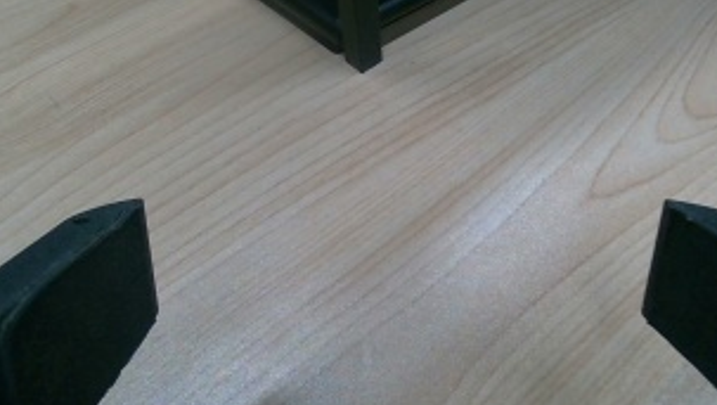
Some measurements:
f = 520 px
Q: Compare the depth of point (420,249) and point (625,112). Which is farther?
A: Point (625,112).
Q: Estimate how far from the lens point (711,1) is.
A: Approximately 27.0 cm.
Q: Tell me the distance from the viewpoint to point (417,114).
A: Approximately 23.5 cm.
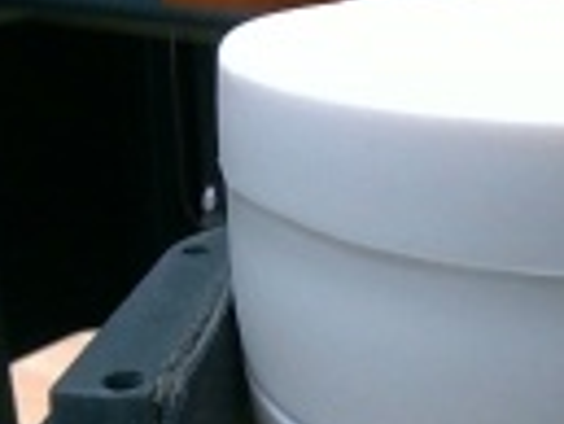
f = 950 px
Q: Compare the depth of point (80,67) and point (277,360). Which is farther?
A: Point (80,67).
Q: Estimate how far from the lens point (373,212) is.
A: Approximately 6.2 cm.
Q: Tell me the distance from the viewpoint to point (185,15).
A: Approximately 22.2 cm.
